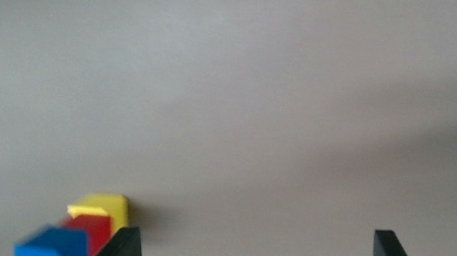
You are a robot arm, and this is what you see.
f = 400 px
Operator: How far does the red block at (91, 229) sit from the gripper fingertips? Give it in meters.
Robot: 0.384
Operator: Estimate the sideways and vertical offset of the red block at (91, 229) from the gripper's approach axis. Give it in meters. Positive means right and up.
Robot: [-0.218, -0.132]
